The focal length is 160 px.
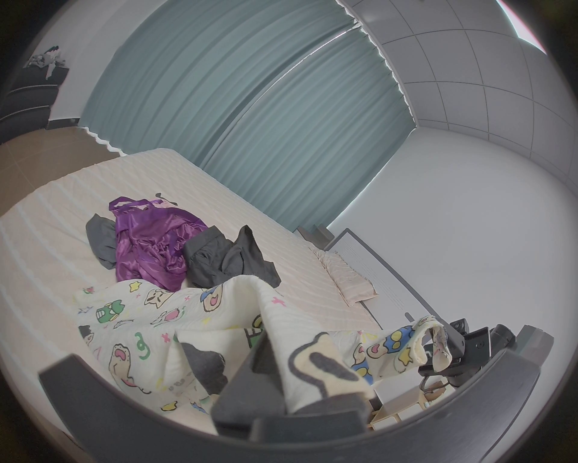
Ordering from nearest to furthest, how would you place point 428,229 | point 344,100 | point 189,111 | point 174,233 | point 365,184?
point 174,233 < point 189,111 < point 428,229 < point 344,100 < point 365,184

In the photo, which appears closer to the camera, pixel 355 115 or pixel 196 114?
pixel 196 114

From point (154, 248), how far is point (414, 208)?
197.2 cm

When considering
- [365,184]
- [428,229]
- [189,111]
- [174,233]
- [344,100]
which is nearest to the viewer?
[174,233]

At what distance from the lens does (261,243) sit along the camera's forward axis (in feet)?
2.833

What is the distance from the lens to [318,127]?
1.439 m

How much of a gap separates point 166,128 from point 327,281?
6.375 feet

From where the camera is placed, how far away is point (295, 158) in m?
1.551

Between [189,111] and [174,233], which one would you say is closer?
[174,233]

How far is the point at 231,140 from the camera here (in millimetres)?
1272

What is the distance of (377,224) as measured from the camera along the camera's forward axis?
1.618 metres

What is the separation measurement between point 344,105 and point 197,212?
1.812m

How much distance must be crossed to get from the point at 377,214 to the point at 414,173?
0.729 m

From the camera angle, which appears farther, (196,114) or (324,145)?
(324,145)

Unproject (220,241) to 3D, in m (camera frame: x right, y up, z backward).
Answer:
(-0.189, -0.029, -0.418)

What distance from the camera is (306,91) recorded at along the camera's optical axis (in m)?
1.205

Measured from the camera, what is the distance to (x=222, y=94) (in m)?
1.031

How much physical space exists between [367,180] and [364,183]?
6.6 centimetres

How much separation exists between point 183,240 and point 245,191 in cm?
130.8

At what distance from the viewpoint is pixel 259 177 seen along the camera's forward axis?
5.081ft

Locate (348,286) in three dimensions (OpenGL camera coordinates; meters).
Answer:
(0.491, -0.443, -1.172)

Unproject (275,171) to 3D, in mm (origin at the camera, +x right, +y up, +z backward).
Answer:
(-130, 629, -1563)

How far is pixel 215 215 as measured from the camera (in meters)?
0.713
